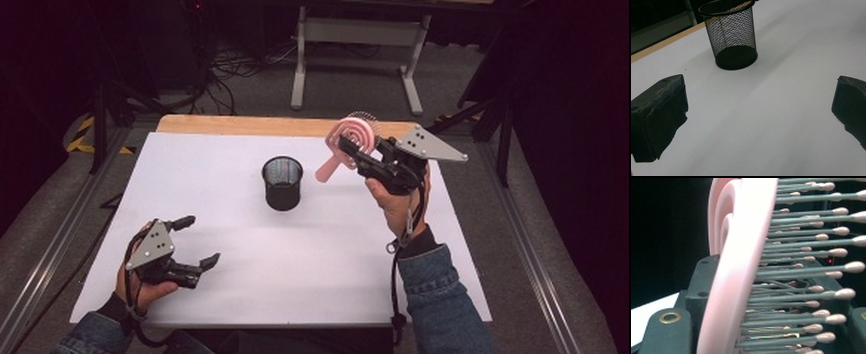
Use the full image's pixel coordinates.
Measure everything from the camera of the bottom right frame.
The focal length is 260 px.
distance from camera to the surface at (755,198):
61 mm
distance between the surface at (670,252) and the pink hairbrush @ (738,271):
1389 mm
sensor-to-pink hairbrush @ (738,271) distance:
58 mm
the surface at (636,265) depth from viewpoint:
1254 mm
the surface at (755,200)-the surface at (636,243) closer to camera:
the surface at (755,200)
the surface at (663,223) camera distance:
1299 mm
